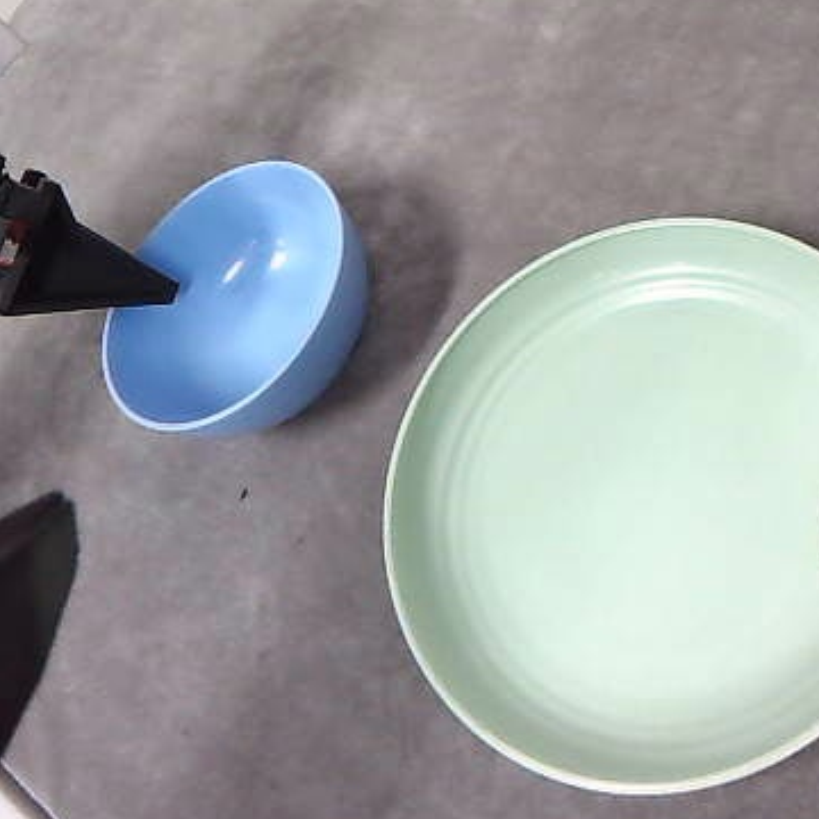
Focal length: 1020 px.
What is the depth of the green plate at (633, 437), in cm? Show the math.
Real span ≈ 19.9 cm
Edge pixels: (534, 767), (785, 236)
Span in the image = √((785 − 534)² + (767 − 236)²) = 587 px
Depth = focal length × real span ÷ span in the image = 1020 × 19.9 ÷ 587 = 34.6 cm
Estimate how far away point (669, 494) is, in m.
0.367
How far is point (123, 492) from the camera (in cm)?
50.7
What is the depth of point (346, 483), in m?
0.442
